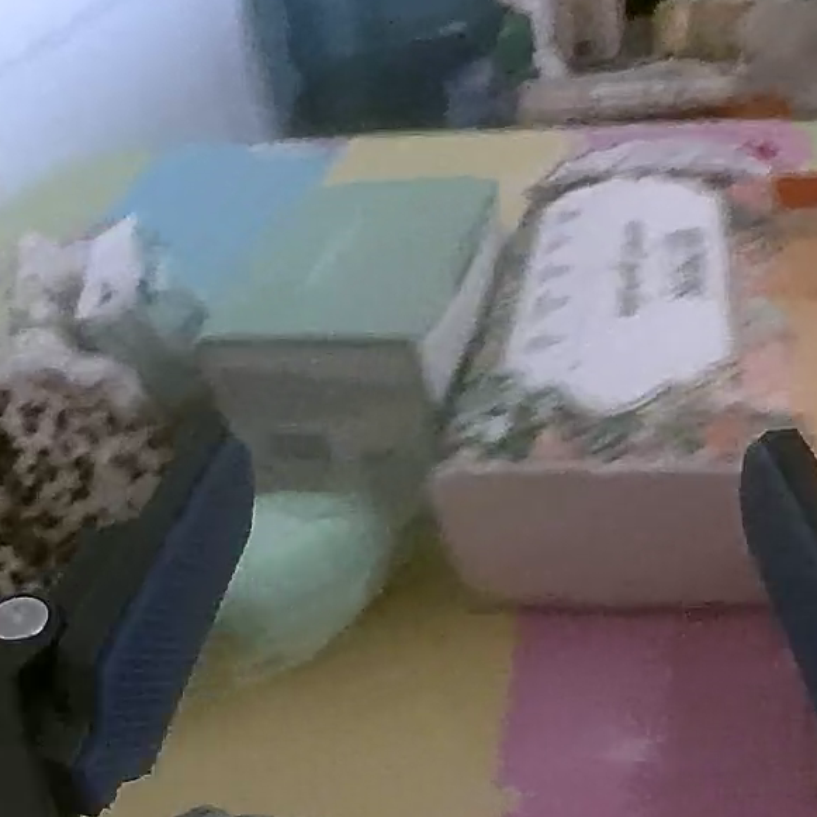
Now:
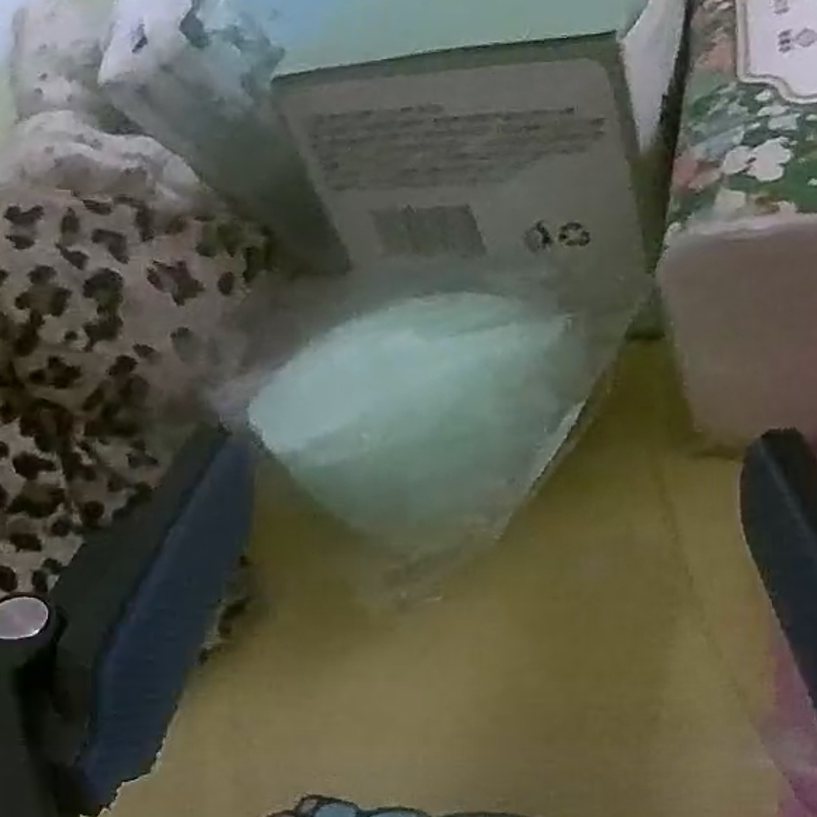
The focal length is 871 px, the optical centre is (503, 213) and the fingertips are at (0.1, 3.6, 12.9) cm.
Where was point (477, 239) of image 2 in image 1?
[329, 455]
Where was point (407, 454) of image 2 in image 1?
[269, 594]
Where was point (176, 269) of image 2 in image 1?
[131, 457]
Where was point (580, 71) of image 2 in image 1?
[393, 359]
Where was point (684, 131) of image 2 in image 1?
[458, 400]
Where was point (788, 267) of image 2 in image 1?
[502, 495]
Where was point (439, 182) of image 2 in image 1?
[307, 417]
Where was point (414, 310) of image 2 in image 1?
[280, 500]
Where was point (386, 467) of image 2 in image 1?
[254, 601]
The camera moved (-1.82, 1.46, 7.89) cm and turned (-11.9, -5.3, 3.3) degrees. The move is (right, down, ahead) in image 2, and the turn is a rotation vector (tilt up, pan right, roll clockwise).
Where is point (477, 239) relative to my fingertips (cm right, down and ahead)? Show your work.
In image 1: (329, 455)
Lens distortion: too large to triangulate
Estimated depth ≈ 16.0 cm
Right of the camera = (x - centre x) × depth / focal length = (477 - 503) × 16.0 / 871 = -0.5 cm
Down from the camera = (y - centre y) × depth / focal length = (239 - 213) × 16.0 / 871 = 0.5 cm
Offset = (right, down, depth) - fingertips = (-0.5, 0.5, 16.0) - (0.1, 3.6, 12.9) = (-0.6, -3.1, 3.1) cm
Would the fingertips close on that exact spot? no
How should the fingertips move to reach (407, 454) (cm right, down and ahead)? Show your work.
In image 1: (269, 594)
Lens distortion: too large to triangulate
Estimated depth ≈ 12.2 cm
Right of the camera = (x - centre x) × depth / focal length = (407 - 503) × 12.2 / 871 = -1.3 cm
Down from the camera = (y - centre y) × depth / focal length = (454 - 213) × 12.2 / 871 = 3.4 cm
Offset = (right, down, depth) - fingertips = (-1.3, 3.4, 12.2) - (0.1, 3.6, 12.9) = (-1.4, -0.2, -0.7) cm
Would the fingertips close on that exact spot? yes
